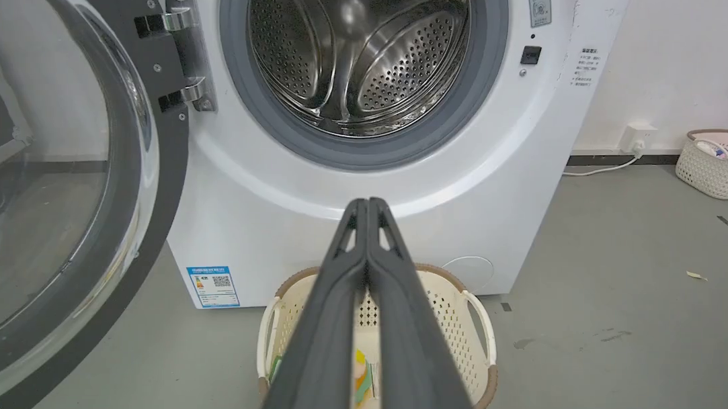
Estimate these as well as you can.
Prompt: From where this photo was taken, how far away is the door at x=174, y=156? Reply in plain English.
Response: The depth is 36.4 centimeters.

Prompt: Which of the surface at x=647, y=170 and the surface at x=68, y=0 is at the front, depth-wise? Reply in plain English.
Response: The surface at x=68, y=0 is closer.

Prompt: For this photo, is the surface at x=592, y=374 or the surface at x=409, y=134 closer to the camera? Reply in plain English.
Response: Closer: the surface at x=409, y=134

